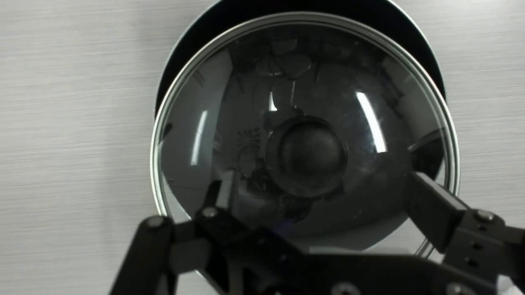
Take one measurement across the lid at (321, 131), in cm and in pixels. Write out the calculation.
Real size ≈ 23.8 cm
Opposite edges: (166, 95), (457, 163)
Size in pixels = √((457 - 166)² + (163 - 95)²) = 299 px
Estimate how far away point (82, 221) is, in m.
0.37
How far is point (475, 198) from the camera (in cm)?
37.0
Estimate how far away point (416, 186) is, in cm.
14.7
